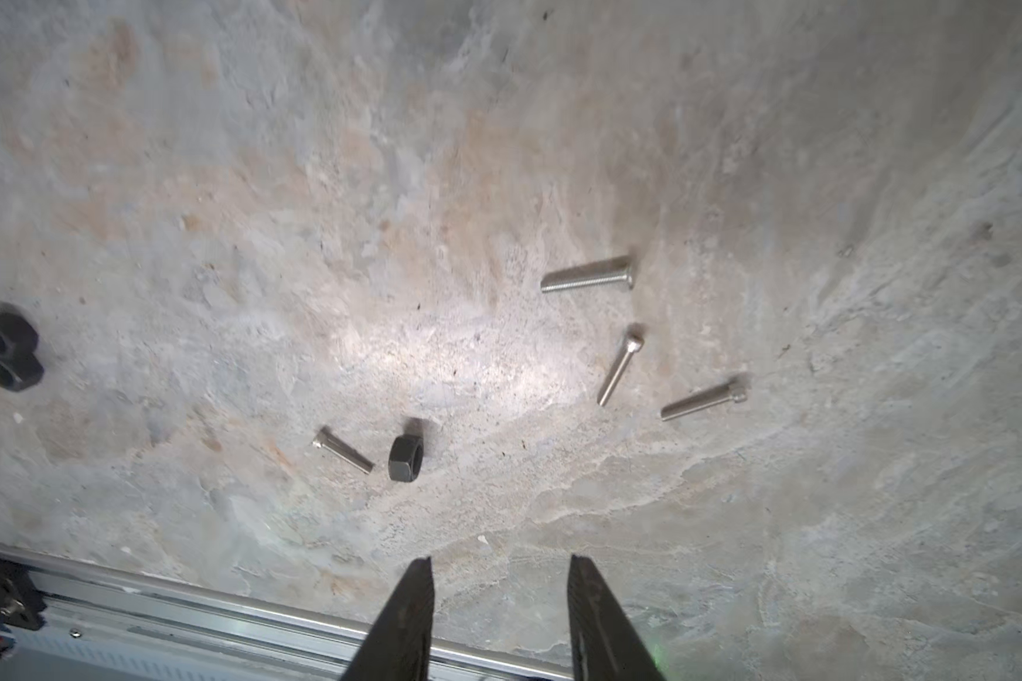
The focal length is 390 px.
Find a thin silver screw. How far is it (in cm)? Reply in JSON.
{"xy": [607, 272], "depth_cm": 15.9}
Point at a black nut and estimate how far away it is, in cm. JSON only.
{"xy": [404, 465], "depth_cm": 19.3}
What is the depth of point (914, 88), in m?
0.125
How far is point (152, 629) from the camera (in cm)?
33.0
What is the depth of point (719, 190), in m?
0.144
